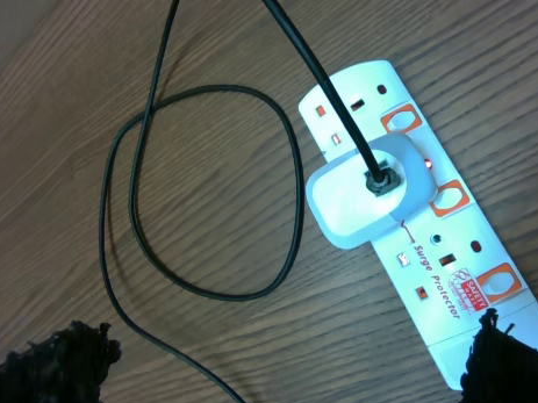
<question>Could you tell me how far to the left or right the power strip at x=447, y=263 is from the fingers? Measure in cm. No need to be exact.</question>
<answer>My estimate is 9 cm to the right.</answer>
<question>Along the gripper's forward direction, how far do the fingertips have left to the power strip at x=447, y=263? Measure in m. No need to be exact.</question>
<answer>Roughly 0.11 m ahead of the tips.</answer>
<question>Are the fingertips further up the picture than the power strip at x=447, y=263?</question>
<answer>No.</answer>
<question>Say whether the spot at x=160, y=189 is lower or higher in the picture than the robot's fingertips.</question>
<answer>In the picture, the spot at x=160, y=189 appears higher than the robot's fingertips.</answer>
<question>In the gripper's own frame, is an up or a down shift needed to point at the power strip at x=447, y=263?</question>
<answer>It's down in the gripper's frame.</answer>
